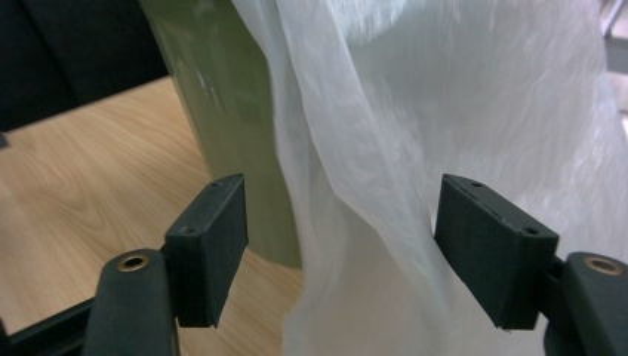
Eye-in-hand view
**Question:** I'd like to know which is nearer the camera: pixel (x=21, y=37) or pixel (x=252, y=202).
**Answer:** Pixel (x=252, y=202) sits closer.

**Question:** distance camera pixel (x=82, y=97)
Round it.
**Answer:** 107 centimetres.

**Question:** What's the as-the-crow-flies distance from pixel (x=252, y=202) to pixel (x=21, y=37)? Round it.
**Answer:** ~111 centimetres

